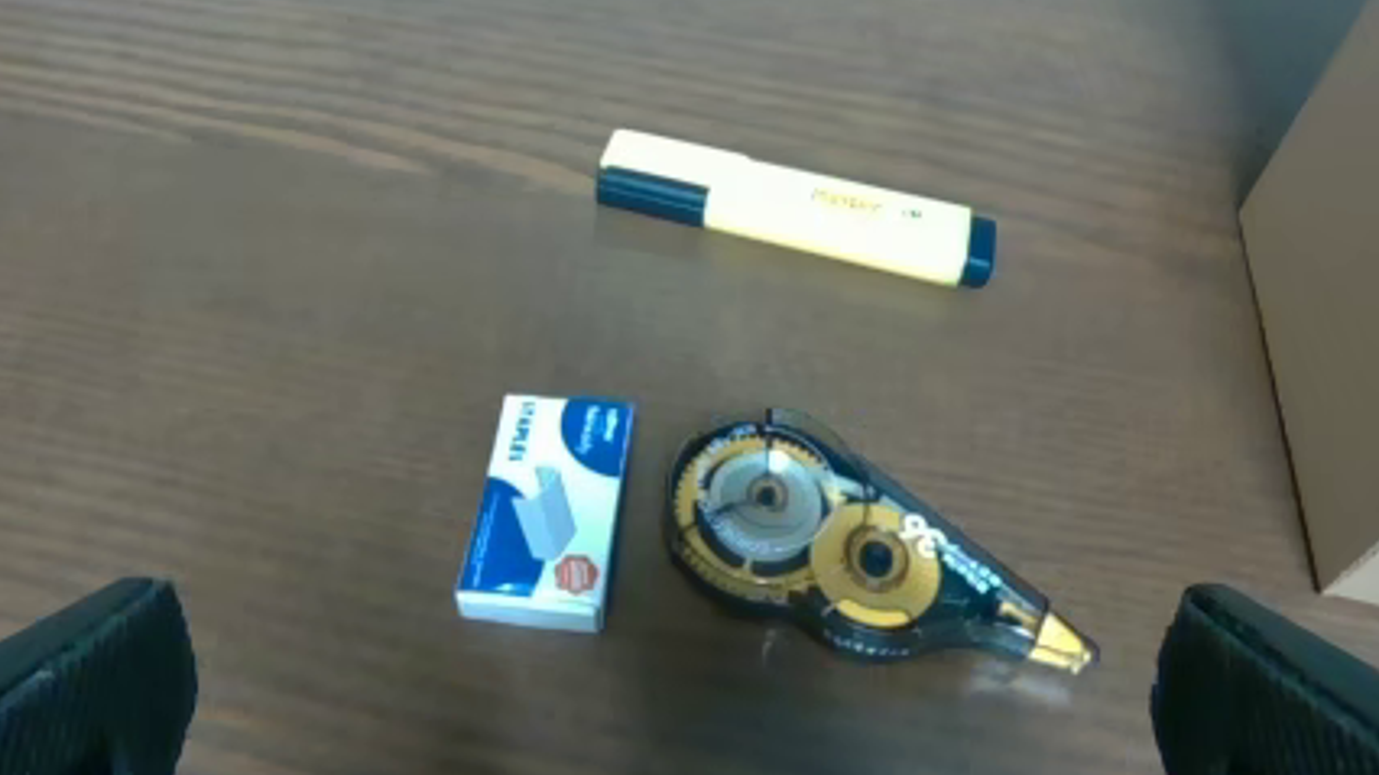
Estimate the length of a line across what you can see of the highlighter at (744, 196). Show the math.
Physical size: about 11.6 cm
Edge pixels: (603, 164), (995, 255)
Size in pixels = sqrt((995 - 603)^2 + (255 - 164)^2) = 402 px
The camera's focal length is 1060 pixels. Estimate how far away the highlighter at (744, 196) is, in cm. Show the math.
Distance = focal length * physical size / size in pixels = 1060 * 11.6 / 402 = 30.6 cm
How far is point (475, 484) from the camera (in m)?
0.25
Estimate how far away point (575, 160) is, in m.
0.33
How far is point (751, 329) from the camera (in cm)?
28.8
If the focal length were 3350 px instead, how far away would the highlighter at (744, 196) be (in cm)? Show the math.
Distance = focal length * physical size / size in pixels = 3350 * 11.6 / 402 = 96.7 cm
